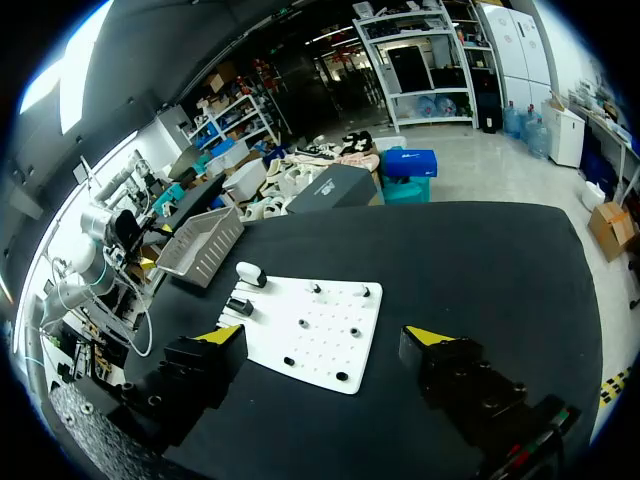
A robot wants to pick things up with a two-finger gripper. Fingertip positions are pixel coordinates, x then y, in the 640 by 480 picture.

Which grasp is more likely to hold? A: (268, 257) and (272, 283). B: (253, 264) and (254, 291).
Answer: B

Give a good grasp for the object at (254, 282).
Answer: [[248, 288], [261, 266]]

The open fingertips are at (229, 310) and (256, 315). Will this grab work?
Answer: Yes

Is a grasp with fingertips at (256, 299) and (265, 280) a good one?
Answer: No

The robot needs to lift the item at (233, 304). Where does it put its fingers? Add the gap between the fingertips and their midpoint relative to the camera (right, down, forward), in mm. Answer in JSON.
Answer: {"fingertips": [[229, 309], [260, 306]], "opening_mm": 80, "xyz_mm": [-147, 105, 357]}

